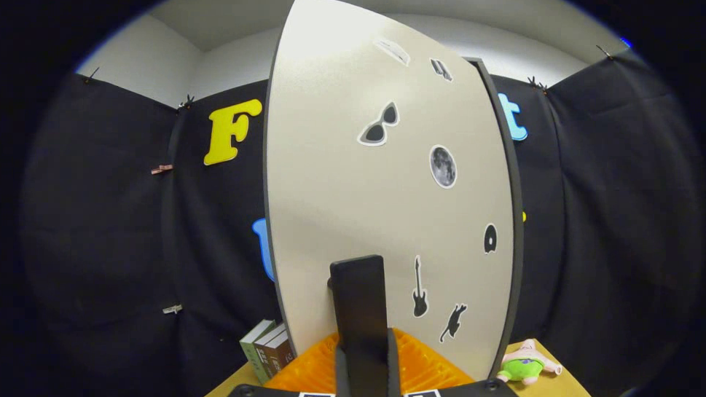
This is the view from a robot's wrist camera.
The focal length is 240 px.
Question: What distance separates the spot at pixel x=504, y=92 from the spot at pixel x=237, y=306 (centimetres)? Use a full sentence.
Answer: Measured point to point, the spot at pixel x=504, y=92 and the spot at pixel x=237, y=306 are 160.4 cm apart.

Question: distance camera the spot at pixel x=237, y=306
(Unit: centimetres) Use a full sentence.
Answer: From where the picture was taken, the spot at pixel x=237, y=306 is about 73.1 cm away.

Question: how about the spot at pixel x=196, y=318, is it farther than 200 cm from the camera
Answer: no

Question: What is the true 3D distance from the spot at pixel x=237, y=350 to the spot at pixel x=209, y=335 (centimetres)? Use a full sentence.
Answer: The distance from the spot at pixel x=237, y=350 to the spot at pixel x=209, y=335 is 14.6 cm.

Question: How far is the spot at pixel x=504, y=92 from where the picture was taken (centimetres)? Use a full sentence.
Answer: The photo places the spot at pixel x=504, y=92 at a depth of 85.0 cm.

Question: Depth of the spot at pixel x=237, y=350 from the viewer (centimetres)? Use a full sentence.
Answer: In camera coordinates, the spot at pixel x=237, y=350 has a depth of 68.1 cm.

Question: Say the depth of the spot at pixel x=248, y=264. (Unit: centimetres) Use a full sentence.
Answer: From the viewpoint of this photo, the spot at pixel x=248, y=264 is 76.2 cm away.

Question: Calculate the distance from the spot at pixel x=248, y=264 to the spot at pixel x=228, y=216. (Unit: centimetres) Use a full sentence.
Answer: The distance from the spot at pixel x=248, y=264 to the spot at pixel x=228, y=216 is 21.5 cm.

